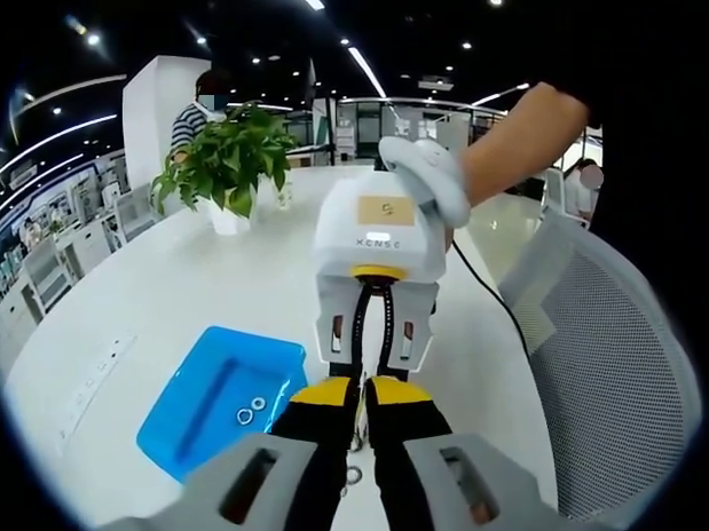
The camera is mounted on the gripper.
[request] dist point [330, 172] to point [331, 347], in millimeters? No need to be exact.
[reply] Approximately 1404 mm.
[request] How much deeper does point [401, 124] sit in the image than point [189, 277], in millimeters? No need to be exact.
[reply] My estimate is 4798 mm.
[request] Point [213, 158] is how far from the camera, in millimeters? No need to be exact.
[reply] Close to 419 mm.
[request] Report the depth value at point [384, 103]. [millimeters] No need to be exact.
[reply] I'd estimate 5029 mm.
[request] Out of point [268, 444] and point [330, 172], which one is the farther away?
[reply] Point [330, 172].
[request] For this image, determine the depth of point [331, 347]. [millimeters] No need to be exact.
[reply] Roughly 164 mm.
